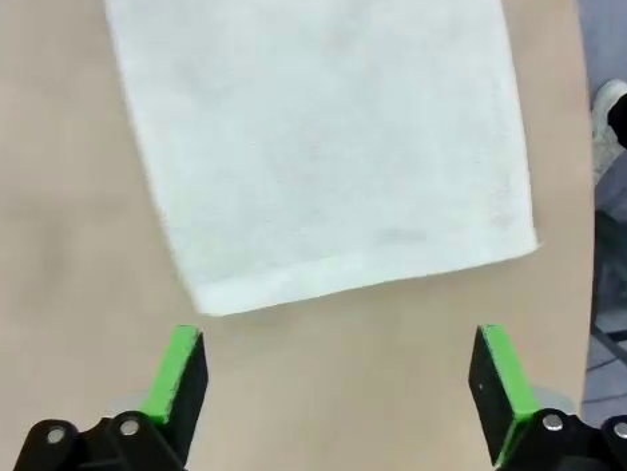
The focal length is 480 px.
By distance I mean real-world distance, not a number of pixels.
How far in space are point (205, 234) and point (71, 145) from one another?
99 millimetres

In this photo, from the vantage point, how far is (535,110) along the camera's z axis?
0.783 feet

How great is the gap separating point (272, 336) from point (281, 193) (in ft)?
0.306

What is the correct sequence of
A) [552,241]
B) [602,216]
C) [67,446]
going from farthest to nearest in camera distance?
[602,216], [552,241], [67,446]

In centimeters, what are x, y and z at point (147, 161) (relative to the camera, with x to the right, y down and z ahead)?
(-9.4, -4.2, 26.3)

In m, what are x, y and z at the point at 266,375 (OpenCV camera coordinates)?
(-0.031, 0.092, 0.310)

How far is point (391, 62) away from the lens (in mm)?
235

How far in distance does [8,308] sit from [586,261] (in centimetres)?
40.2

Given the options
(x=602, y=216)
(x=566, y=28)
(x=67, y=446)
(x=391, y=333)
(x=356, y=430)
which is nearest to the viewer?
(x=67, y=446)

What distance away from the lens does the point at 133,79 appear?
0.808ft

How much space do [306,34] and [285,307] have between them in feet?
0.516

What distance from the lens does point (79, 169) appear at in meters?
0.268

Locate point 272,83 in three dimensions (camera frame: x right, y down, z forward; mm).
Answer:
(-22, -79, 243)

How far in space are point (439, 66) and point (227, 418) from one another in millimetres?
267

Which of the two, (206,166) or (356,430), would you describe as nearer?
(206,166)

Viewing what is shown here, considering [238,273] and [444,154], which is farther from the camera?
[238,273]

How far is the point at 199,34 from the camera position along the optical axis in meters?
0.236

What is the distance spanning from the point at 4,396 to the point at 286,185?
317 millimetres

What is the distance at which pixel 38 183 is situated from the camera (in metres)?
0.274

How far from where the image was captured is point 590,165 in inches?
9.77

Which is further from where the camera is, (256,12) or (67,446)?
(256,12)

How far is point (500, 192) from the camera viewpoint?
25.6cm

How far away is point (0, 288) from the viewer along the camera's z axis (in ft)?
1.004
